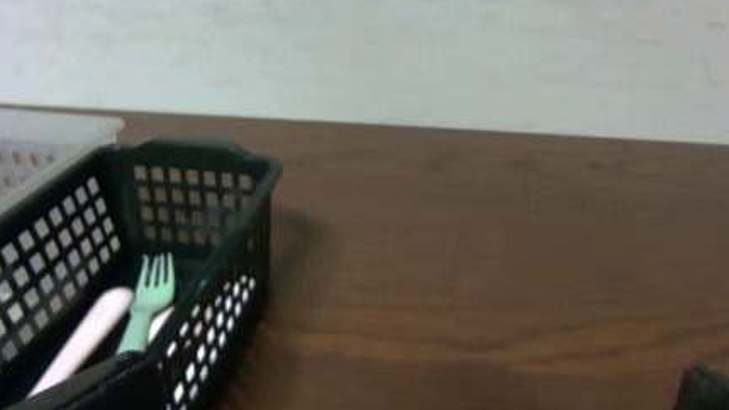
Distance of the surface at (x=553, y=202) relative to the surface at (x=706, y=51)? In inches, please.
9.8 in
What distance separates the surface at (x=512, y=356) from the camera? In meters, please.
0.323 m
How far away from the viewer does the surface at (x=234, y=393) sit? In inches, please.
12.1 in
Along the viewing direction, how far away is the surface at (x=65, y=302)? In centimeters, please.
34.1 cm
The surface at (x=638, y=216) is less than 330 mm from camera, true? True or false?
false
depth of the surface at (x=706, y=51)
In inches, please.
21.1 in
